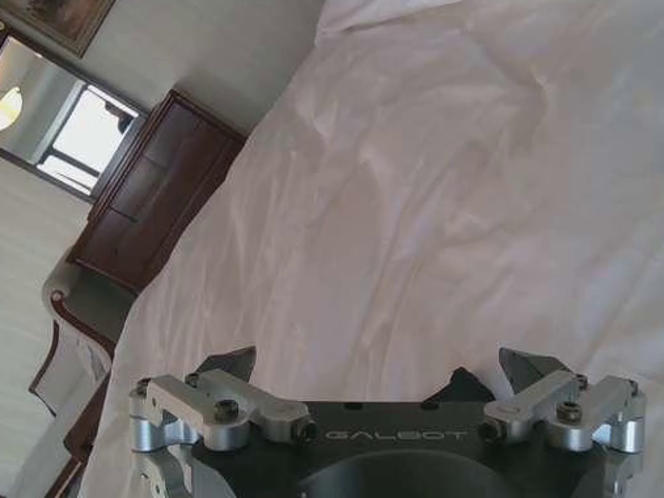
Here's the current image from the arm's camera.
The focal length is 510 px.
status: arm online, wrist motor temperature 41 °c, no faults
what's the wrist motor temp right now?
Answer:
41 °c
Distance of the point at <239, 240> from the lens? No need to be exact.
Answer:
3 feet
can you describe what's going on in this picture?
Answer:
a dark gripper with two silver-jointed fingers is held over a bed covered in wrinkled white fabric. the view is tilted, and off to the left there's a dark wooden cabinet, a mirror, an upholstered chair and part of a framed picture on the wall.
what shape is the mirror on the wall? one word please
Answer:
rectangular
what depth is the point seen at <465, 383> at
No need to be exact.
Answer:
1 foot
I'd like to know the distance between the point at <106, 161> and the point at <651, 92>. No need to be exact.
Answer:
11 feet
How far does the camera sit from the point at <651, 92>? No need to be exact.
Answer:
1 foot
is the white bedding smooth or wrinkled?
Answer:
wrinkled and spread out
